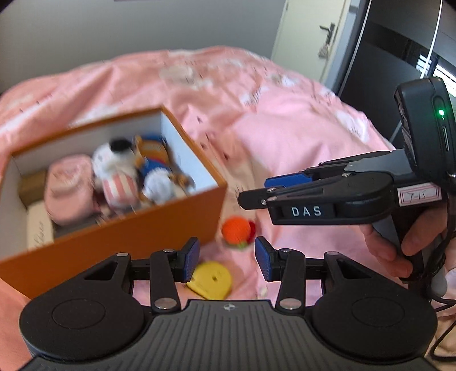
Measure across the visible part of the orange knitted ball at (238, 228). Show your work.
Actual size ≈ 4.6 cm
Opposite edges: (235, 247), (241, 216)
Size in the image = √((241 − 235)² + (247 − 216)²) = 32 px
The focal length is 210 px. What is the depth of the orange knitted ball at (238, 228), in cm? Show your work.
Depth = focal length × actual size ÷ size in the image = 210 × 4.6 ÷ 32 = 30.2 cm
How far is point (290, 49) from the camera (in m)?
2.04
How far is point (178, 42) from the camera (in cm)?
164.9
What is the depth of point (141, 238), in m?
0.20
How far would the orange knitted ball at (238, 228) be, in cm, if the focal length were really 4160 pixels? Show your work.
Depth = focal length × actual size ÷ size in the image = 4160 × 4.6 ÷ 32 = 598.0 cm
